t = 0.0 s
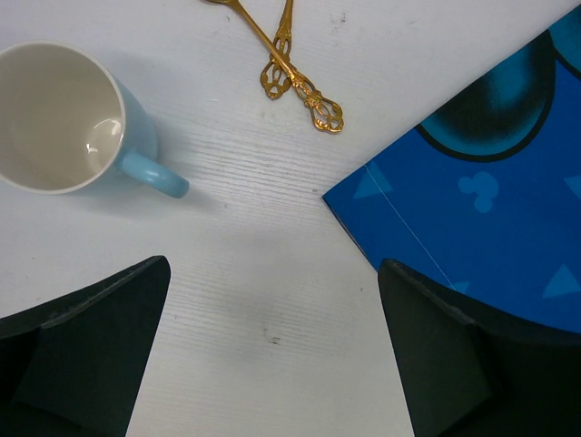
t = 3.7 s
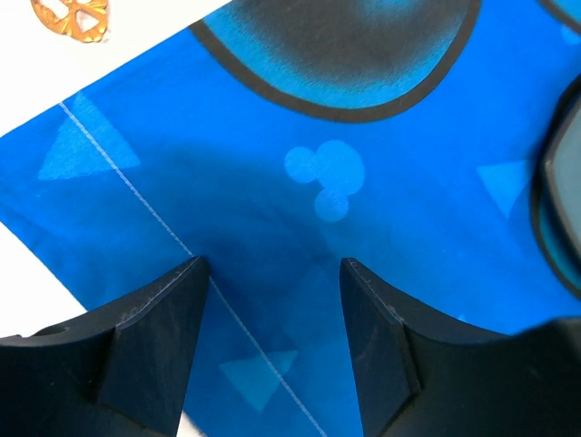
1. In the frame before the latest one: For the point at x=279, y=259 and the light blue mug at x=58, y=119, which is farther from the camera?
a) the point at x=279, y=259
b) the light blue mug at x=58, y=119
a)
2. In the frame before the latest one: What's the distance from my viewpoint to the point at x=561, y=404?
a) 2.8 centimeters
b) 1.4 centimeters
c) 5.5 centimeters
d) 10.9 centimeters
c)
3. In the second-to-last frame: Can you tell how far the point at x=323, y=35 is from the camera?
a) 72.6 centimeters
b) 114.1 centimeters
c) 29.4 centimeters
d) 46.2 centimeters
c)
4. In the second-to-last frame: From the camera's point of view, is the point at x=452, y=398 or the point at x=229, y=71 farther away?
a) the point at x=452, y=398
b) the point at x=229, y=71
b)
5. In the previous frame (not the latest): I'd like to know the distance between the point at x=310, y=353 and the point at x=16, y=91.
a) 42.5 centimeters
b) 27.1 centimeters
b)
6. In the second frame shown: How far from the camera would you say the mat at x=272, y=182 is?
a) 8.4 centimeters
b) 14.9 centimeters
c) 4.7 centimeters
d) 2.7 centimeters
b)
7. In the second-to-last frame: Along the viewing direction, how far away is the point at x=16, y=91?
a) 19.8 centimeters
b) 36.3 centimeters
a)
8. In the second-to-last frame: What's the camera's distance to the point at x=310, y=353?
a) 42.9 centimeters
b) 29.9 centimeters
b)
